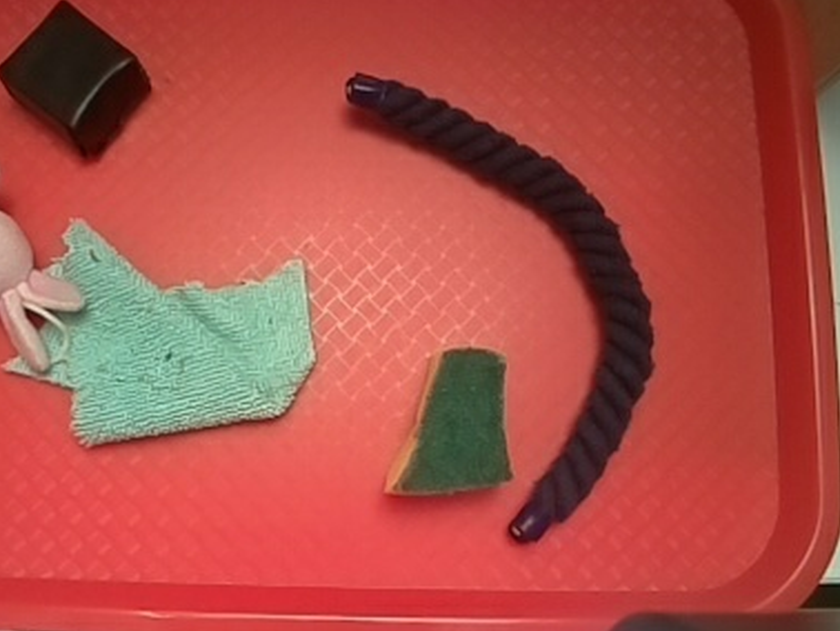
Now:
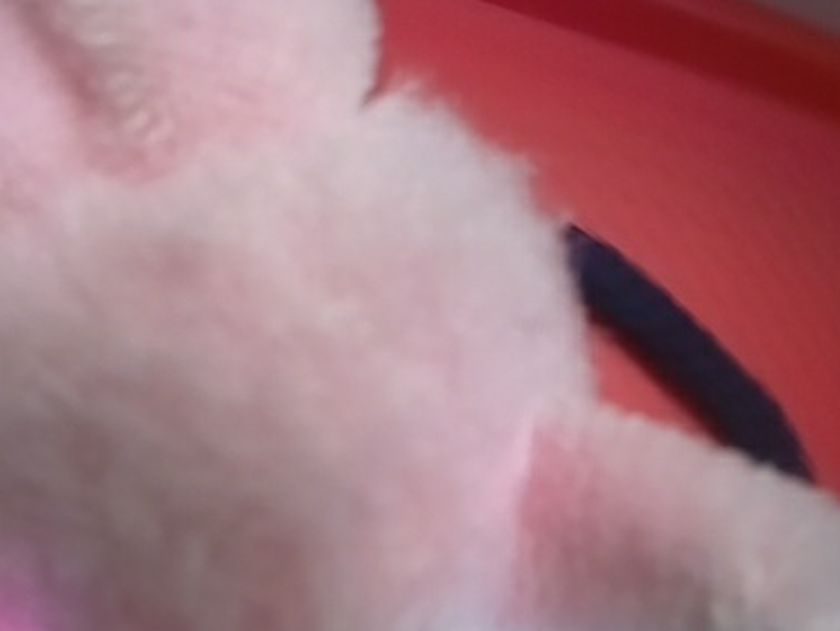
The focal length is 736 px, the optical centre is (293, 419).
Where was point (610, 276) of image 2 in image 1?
[431, 106]
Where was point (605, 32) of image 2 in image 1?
out of view
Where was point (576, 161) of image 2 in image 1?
[399, 35]
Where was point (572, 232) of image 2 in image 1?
[400, 83]
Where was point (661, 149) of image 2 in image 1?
[464, 14]
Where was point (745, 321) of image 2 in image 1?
[558, 121]
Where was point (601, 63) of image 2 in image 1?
out of view
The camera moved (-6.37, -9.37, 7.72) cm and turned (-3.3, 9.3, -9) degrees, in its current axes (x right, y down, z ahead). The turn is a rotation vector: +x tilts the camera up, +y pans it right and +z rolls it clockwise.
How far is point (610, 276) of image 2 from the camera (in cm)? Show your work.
Same point in image 1: (431, 106)
Lens distortion: small
With the camera's turn undone = (431, 106) rotated by (3.3, -9.3, 9) degrees = (363, 79)
Disparity in x = 363 - 610 = -247 px
Pixels from centre = 363 - 293 = 70 px
Depth = (focal length * move right - pixels from centre * move ahead) / disparity = (736 * (-6.37) - 70 * 7.72) / (-247) = (-4688.32 - 540.4) / (-247) = -5228.72 / (-247) = 21.2 cm
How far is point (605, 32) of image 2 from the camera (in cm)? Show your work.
Same point in image 1: out of view, so can't triangulate
Depth by eye ≈ 21.6 cm
